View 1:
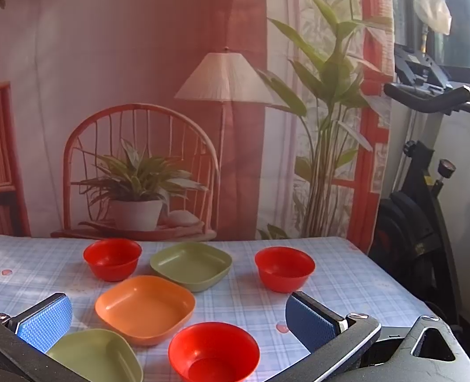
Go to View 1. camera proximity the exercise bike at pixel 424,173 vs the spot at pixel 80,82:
the spot at pixel 80,82
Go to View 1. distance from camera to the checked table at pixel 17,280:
553 mm
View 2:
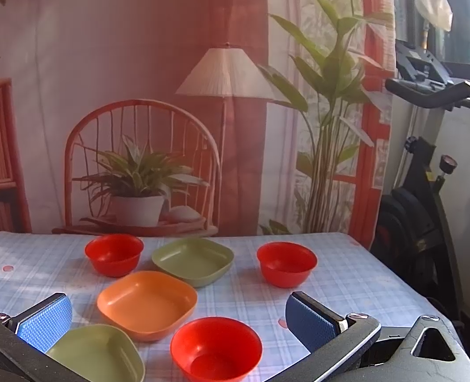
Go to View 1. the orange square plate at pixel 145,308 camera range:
524 mm
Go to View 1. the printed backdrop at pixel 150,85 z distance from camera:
763 mm
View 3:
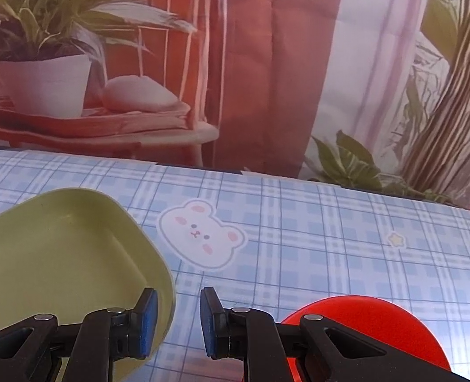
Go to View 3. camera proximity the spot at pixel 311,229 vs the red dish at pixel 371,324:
the red dish at pixel 371,324
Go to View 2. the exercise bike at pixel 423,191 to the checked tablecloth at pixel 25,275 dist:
1085 mm
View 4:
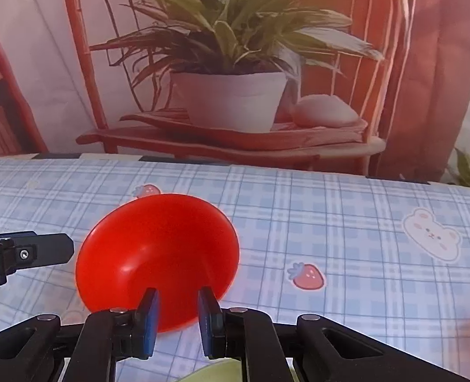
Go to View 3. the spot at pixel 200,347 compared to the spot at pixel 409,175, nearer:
the spot at pixel 200,347
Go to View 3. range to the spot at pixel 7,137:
407 mm
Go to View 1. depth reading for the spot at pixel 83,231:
858 mm
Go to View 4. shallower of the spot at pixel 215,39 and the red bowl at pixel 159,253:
the red bowl at pixel 159,253
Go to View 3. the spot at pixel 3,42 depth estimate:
301 mm
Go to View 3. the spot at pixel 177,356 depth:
173 mm
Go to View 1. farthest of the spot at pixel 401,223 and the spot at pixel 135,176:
the spot at pixel 401,223
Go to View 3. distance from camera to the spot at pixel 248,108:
383 mm
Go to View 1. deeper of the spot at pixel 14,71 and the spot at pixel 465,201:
the spot at pixel 465,201
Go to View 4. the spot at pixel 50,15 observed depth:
341 mm
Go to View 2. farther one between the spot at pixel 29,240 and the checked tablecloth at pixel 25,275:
the spot at pixel 29,240
